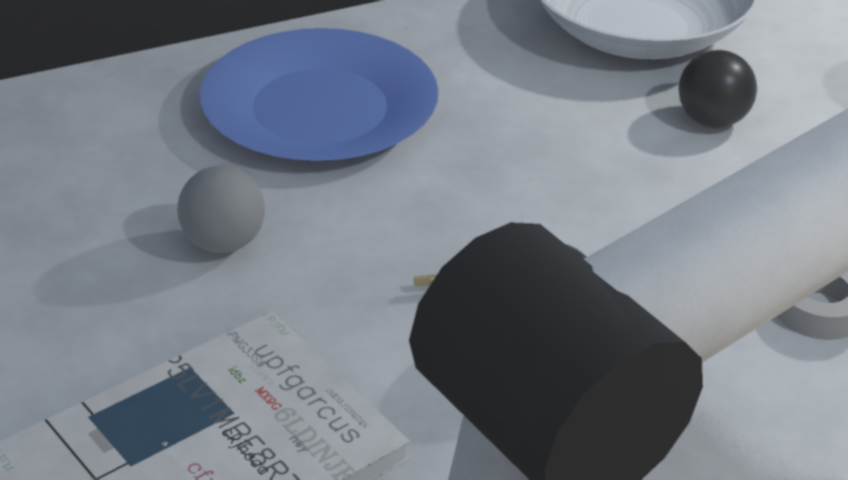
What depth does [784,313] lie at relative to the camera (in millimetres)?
997

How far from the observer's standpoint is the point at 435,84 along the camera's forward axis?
1.17 m

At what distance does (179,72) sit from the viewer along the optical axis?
3.969ft

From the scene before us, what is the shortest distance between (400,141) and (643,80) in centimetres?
21.6

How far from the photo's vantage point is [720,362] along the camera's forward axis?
97.2 cm

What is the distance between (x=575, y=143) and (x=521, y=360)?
0.74 metres

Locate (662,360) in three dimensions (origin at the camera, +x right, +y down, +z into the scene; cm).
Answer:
(6.3, 3.2, 41.7)

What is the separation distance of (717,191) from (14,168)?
747mm

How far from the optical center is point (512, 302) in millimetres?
425

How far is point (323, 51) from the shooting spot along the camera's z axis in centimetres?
121.8

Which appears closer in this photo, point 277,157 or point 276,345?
point 276,345

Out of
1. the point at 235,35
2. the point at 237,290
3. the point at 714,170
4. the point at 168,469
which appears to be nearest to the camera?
the point at 168,469

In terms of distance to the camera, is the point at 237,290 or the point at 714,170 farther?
the point at 714,170

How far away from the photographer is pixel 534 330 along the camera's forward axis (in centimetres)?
41.8

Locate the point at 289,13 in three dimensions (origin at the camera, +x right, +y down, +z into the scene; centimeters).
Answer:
(-12.8, -21.6, 151.2)

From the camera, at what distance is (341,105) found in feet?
3.85

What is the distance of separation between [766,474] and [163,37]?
2.575 feet

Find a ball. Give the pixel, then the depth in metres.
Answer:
(717, 88), 1.129 metres
